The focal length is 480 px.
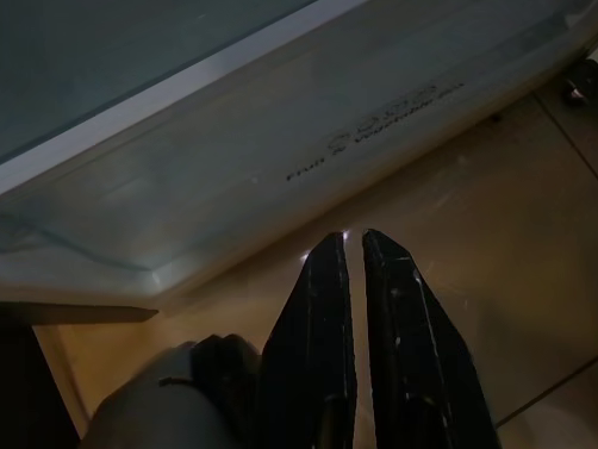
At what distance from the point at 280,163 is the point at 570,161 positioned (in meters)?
0.370

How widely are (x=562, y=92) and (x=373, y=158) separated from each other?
278 millimetres

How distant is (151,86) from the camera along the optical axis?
0.617 feet

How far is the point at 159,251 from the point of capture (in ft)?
1.202

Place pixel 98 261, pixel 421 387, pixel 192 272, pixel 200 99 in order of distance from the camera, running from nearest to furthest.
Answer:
pixel 421 387, pixel 200 99, pixel 98 261, pixel 192 272

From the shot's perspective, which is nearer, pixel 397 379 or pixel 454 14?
pixel 397 379

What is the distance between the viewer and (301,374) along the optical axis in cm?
6.9

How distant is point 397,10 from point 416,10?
0.047ft

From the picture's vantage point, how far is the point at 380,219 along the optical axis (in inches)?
19.75

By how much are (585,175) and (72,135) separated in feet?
1.692

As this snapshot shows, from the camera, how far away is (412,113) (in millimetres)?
360

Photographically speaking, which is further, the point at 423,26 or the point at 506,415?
the point at 506,415

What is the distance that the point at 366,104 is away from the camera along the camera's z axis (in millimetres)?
300

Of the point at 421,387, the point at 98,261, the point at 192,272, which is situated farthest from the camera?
the point at 192,272

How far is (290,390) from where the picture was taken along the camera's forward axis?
0.221ft

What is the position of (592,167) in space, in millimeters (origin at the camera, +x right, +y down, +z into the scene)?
(326, -63, 505)

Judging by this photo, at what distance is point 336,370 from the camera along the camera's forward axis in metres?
0.069

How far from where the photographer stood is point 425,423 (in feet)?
0.217

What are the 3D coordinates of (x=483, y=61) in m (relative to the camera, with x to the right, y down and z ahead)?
(0.136, -0.121, 0.339)

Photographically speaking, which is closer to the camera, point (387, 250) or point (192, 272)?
point (387, 250)

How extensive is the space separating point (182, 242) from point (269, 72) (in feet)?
0.661

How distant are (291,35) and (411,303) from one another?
0.476 feet

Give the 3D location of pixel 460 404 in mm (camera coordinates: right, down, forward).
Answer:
(22, 25, 65)
